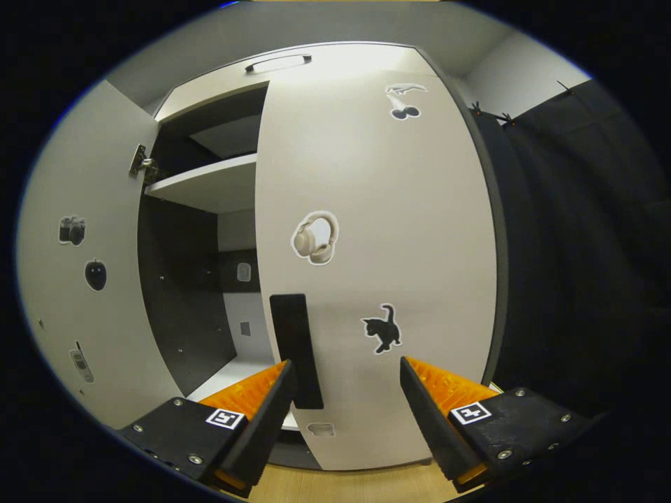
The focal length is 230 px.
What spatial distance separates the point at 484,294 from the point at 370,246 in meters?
0.143

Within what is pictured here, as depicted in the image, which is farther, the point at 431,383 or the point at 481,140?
the point at 481,140

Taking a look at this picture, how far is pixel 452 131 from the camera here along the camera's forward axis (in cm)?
20.6

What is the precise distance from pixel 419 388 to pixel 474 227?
0.188 m

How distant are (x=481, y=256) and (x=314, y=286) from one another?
17.9 centimetres

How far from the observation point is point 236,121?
0.361 meters

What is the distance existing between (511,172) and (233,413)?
1.032 m

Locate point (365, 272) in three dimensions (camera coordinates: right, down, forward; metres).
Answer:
(0.029, 0.023, 0.207)

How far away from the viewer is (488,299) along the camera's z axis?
0.658 ft

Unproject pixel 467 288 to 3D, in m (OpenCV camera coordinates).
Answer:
(0.139, 0.043, 0.202)

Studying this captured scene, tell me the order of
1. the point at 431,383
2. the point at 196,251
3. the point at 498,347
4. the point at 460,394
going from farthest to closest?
the point at 196,251, the point at 498,347, the point at 431,383, the point at 460,394

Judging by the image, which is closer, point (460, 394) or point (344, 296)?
point (460, 394)

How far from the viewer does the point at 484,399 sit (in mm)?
62

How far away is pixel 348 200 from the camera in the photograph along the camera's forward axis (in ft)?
0.689

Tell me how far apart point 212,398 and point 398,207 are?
0.737ft

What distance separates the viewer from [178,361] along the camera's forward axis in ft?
1.028

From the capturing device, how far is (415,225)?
0.677 feet

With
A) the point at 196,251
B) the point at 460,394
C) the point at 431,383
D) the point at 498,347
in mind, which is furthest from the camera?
the point at 196,251

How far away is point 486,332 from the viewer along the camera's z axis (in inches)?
7.86

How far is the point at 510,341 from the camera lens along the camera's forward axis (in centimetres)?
56.9

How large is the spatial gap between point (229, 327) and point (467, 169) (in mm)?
668

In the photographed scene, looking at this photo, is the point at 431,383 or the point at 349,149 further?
the point at 349,149

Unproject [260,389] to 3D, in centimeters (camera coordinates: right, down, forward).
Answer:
(-4.3, 8.7, 9.7)
